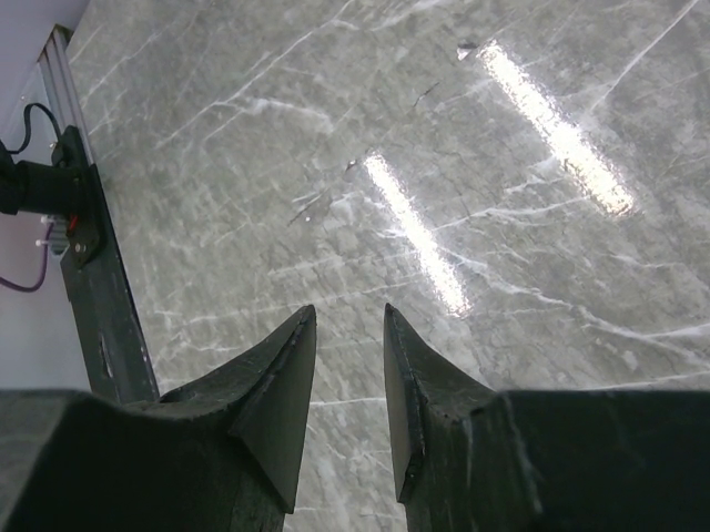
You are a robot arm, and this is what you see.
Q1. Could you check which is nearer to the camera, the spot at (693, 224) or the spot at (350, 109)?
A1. the spot at (693, 224)

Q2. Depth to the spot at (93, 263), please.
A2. 53.2 cm

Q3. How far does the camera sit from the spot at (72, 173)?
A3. 54.7 cm

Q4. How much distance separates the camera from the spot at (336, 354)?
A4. 31.6 cm

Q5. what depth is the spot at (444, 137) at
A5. 27.8 cm

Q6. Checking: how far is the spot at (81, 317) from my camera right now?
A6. 54.1 cm

